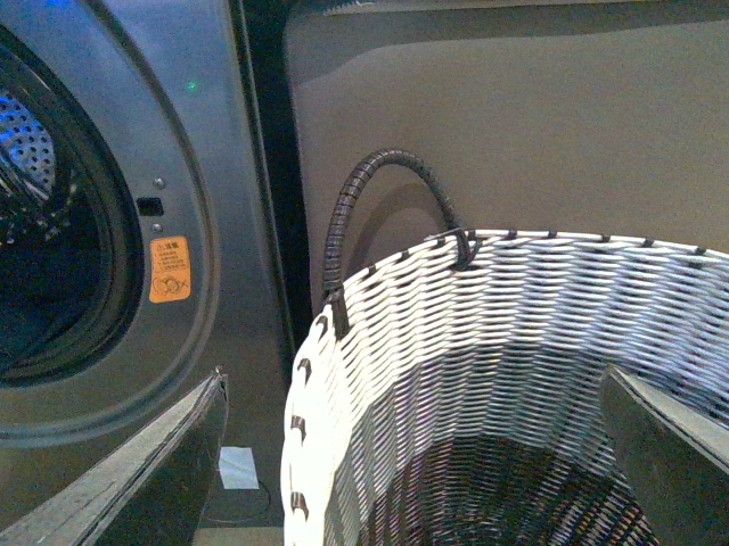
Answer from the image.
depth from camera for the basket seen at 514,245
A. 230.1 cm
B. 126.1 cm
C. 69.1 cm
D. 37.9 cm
D. 37.9 cm
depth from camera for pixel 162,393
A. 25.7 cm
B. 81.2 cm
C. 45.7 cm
C. 45.7 cm
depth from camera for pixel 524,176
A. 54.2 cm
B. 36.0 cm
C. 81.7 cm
B. 36.0 cm
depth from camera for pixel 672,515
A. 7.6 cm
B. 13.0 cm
A. 7.6 cm
